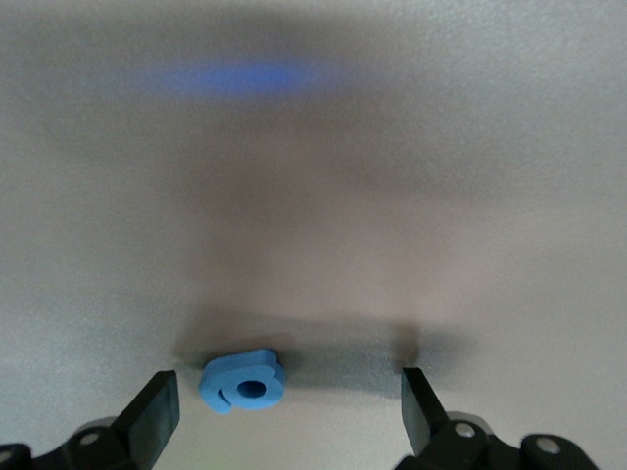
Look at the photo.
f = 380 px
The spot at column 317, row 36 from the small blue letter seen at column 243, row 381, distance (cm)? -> 11.4
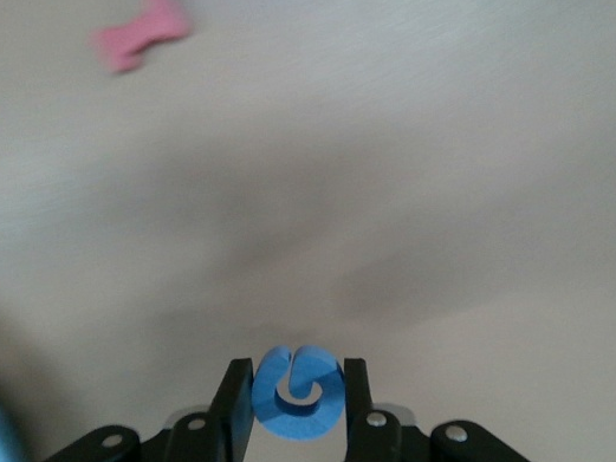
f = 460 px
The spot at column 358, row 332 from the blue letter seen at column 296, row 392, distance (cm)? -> 5.5
